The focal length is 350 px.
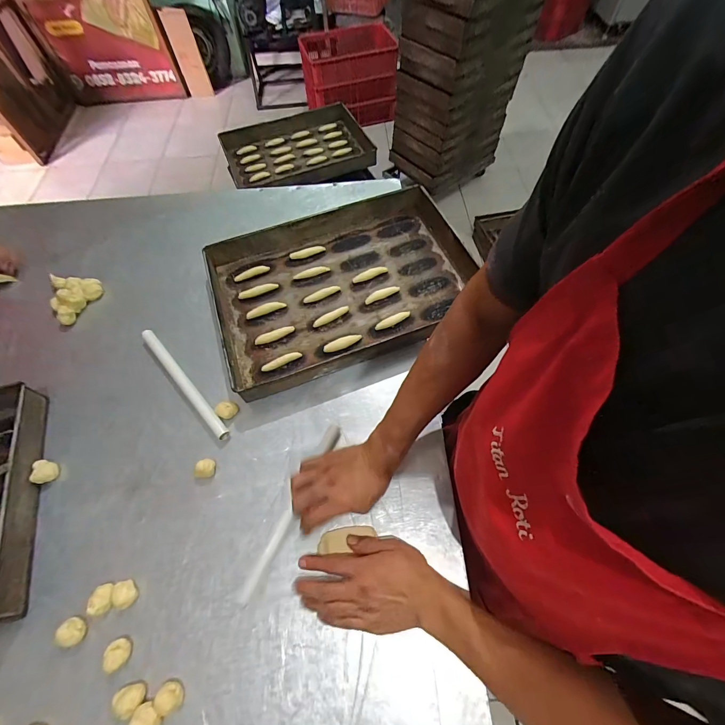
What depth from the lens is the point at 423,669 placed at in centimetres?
44.2

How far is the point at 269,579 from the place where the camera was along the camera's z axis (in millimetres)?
490

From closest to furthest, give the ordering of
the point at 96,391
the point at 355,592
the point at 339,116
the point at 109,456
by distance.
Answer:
the point at 355,592, the point at 109,456, the point at 96,391, the point at 339,116

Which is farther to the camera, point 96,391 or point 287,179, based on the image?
point 287,179

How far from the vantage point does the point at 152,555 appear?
1.687 feet

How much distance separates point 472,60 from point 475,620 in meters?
2.024

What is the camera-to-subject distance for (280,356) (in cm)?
65.7

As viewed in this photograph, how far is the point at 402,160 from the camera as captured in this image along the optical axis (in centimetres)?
177.3

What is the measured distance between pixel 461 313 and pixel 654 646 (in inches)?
12.57

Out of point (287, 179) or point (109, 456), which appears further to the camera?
point (287, 179)

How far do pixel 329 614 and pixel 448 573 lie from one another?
16.8 centimetres

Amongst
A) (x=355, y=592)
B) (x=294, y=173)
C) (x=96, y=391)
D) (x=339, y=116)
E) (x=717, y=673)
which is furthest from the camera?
(x=339, y=116)

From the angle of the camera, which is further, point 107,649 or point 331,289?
point 331,289

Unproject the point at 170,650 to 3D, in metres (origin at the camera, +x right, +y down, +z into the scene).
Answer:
(-0.251, 0.376, 0.456)

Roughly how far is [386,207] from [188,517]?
2.411 feet

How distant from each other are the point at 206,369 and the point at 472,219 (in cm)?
188.7

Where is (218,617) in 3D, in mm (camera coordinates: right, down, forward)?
(-194, 344, 470)

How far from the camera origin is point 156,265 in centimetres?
80.9

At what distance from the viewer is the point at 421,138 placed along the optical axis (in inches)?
66.26

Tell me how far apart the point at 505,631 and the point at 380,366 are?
1.364ft

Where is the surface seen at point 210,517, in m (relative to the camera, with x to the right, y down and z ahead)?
(-0.235, 0.241, 0.541)

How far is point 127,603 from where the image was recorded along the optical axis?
1.566 ft

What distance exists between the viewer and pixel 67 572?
499 mm
